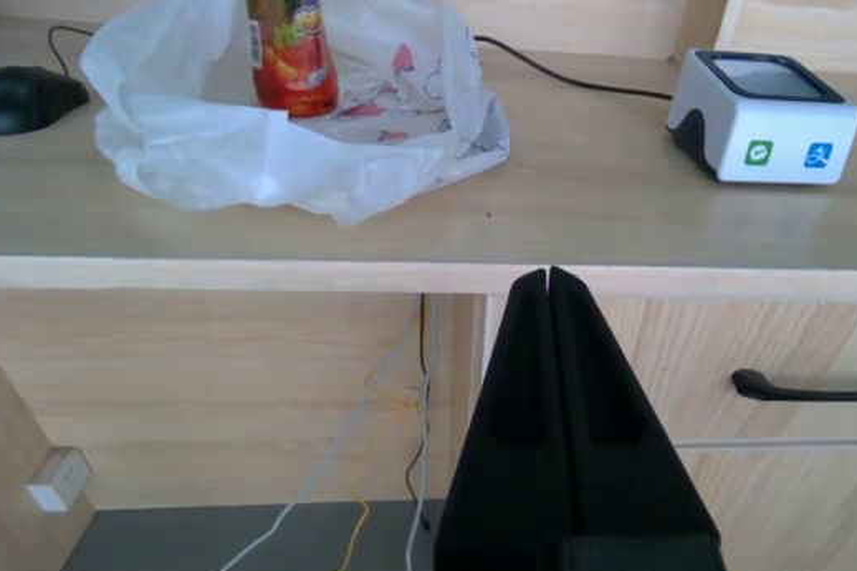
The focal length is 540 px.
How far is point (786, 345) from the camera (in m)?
0.318
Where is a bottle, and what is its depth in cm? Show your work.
Location: (295, 71)
Edge pixels: (251, 61), (330, 53)
Size in the image = sqrt((330 - 251)**2 + (61 - 53)**2) = 79 px
Actual size ~ 5.9 cm
Distance = focal length * actual size / size in the image = 540 * 5.9 / 79 = 40.3 cm
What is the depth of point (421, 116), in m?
0.426
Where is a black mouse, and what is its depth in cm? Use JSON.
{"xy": [30, 96], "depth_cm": 36.7}
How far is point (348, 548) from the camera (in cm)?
108.7
